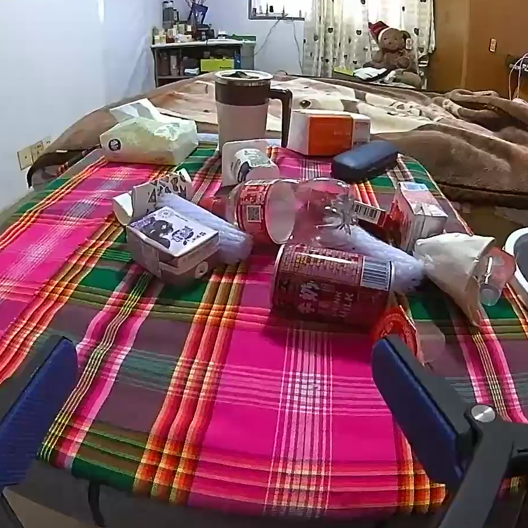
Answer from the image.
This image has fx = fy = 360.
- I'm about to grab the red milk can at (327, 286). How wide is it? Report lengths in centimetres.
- 5.2 cm
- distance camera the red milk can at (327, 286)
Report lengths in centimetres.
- 23.8 cm
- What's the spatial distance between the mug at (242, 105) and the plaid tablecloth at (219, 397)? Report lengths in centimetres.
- 42.3 cm
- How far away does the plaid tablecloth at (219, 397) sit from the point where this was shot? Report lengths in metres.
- 0.204 m
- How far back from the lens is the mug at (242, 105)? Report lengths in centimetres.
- 51.0 cm
